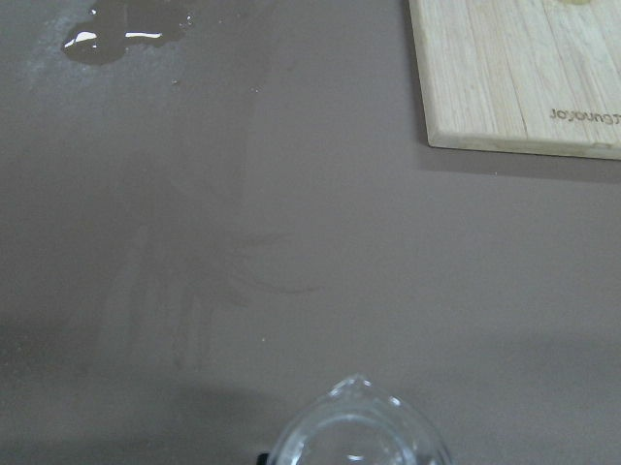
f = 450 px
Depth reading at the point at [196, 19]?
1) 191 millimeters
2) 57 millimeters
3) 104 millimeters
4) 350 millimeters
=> 4
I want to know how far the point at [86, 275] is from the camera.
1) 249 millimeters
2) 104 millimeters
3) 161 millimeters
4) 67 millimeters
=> 1
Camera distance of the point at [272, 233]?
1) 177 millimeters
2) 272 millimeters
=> 2
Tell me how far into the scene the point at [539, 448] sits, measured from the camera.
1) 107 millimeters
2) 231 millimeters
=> 2
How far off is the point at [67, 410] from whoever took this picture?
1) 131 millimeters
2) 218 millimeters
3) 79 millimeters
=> 2
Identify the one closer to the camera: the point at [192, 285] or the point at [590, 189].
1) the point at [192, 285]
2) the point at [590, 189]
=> 1
